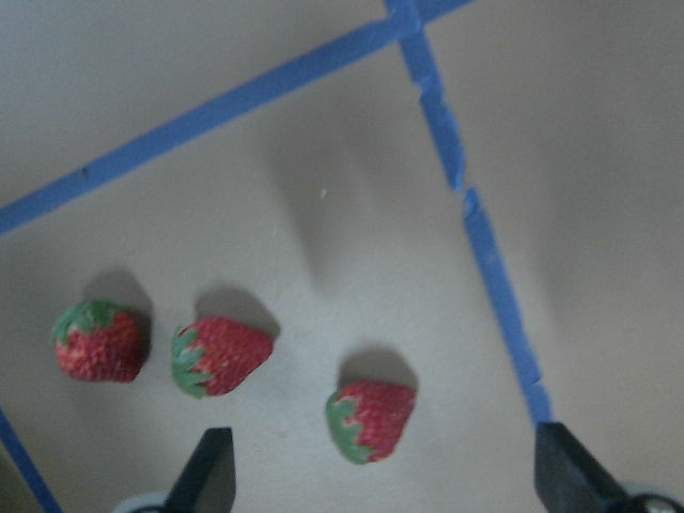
From the jaws, how far left or right is the strawberry at x=217, y=352? Give it in m. Use a full sentence. The left/right gap between the gripper fingers and the strawberry at x=217, y=352 measures 0.061 metres left.
How far must I push the gripper forward so the fingertips line up with the strawberry at x=217, y=352? Give it in m. Use a full sentence. For the fingertips to be even with the strawberry at x=217, y=352, the arm must advance 0.030 metres.
How far is the strawberry at x=217, y=352 from the tool's pointing line, up or down, in the wrist camera image? Give it in m. Use a full sentence. Relative to where the jaws point in the wrist view, the strawberry at x=217, y=352 is 0.019 metres up.
